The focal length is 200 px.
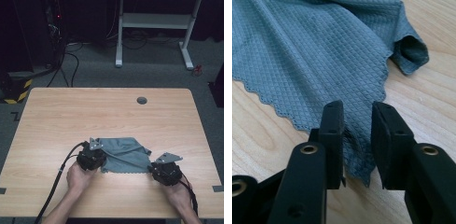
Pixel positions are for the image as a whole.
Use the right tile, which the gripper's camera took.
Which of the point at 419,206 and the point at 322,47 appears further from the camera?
the point at 322,47

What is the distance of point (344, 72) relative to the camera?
0.382 feet

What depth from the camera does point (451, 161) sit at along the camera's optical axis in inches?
2.49

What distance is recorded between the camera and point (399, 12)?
126 millimetres

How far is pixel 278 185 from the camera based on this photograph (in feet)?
0.211

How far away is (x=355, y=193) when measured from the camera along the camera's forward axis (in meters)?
0.103

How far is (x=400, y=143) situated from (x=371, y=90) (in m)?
0.044

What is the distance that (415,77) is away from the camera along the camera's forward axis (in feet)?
0.446

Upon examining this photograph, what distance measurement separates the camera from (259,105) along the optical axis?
12.1 cm

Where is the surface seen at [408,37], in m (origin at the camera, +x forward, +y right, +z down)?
(0.121, 0.039, -0.044)

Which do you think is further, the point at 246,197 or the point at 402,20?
the point at 402,20

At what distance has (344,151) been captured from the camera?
97mm

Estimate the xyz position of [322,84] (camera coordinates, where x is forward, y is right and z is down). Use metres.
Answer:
(0.113, -0.012, -0.015)

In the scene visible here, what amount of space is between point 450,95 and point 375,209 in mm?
85

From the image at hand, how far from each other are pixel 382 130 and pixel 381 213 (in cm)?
4.8

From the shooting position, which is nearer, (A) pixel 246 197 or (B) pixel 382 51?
(A) pixel 246 197
